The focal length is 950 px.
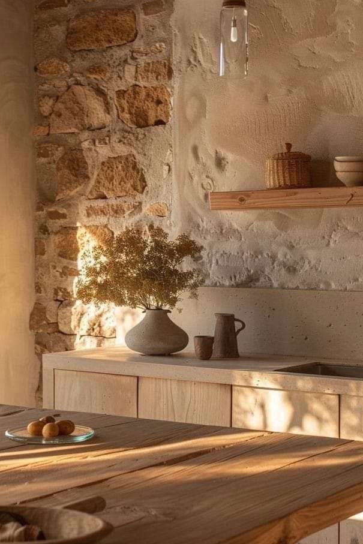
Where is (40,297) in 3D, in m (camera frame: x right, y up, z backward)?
(-0.74, -0.14, -4.97)

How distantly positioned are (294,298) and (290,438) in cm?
184

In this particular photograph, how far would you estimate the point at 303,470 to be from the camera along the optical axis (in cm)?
193

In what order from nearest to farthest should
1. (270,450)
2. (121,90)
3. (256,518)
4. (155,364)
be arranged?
(256,518), (270,450), (155,364), (121,90)

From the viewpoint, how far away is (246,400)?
138 inches

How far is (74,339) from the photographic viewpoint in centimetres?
482

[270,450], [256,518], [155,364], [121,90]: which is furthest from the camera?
[121,90]

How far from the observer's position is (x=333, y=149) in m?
4.01

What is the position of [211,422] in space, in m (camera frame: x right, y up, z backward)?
(0.11, -0.57, -3.58)

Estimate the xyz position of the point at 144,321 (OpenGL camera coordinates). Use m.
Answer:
(-0.16, -0.21, -4.06)

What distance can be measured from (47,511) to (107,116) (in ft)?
11.4

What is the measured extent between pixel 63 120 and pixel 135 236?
1.06 metres

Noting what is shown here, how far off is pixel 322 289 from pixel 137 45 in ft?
4.98

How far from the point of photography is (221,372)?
3.57 meters

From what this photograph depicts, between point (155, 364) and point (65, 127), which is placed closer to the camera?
point (155, 364)

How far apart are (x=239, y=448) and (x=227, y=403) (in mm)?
1409

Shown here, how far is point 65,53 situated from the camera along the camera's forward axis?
4836 mm

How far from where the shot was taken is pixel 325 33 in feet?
13.3

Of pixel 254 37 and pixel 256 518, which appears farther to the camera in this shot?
pixel 254 37

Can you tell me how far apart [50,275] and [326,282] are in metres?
1.56

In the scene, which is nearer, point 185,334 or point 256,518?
point 256,518

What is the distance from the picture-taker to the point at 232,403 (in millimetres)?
3549

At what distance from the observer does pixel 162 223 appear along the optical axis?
4525mm
